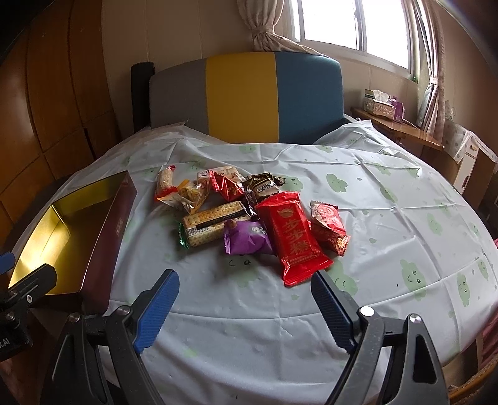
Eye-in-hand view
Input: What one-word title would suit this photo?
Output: Snacks
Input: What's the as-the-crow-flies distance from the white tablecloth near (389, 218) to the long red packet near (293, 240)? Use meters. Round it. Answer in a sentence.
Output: It's about 0.20 m.
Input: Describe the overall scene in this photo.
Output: Several wrapped snacks lie in a pile on a pale covering with green printed shapes, next to a box with a gold interior. Black grippers with blue pads reach in from the bottom of the view. Behind them are a striped headrest or seat back, a window and curtains.
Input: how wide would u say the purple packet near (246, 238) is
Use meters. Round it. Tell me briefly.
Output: Maybe 0.05 m.
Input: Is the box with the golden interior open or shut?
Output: The box is open.
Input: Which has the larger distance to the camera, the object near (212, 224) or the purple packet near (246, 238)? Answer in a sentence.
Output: The farther one is the object near (212, 224).
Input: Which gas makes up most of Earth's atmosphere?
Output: Nitrogen
